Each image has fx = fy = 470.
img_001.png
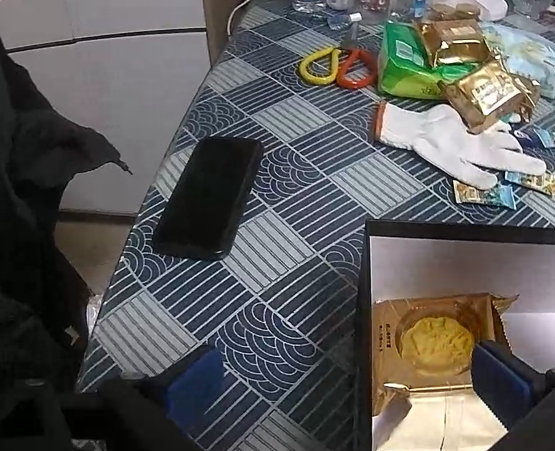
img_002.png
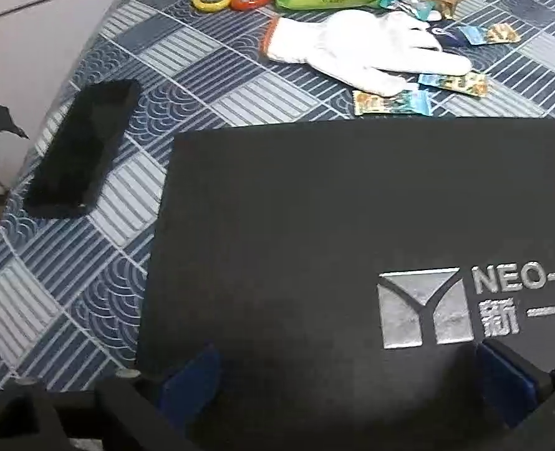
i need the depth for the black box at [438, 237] 179 millimeters
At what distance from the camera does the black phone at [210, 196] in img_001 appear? 466 millimeters
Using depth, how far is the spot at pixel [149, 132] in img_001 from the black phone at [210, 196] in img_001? 695 millimeters
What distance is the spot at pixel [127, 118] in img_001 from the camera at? 1062 millimeters
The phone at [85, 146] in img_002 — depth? 399 millimeters
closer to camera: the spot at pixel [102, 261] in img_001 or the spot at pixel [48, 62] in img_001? the spot at pixel [48, 62] in img_001
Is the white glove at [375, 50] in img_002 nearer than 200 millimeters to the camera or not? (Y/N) N
